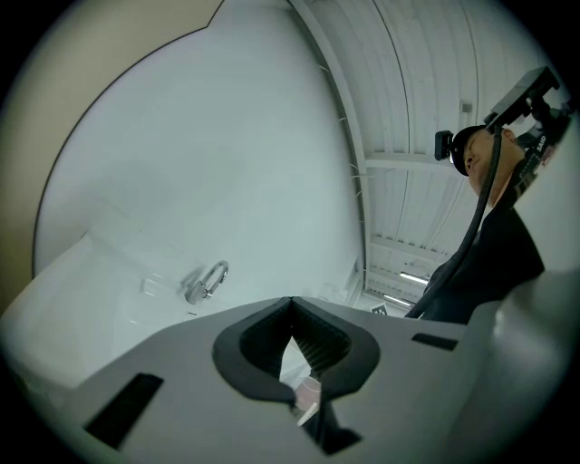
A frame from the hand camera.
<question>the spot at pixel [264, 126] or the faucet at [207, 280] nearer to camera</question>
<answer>That would be the faucet at [207, 280].</answer>
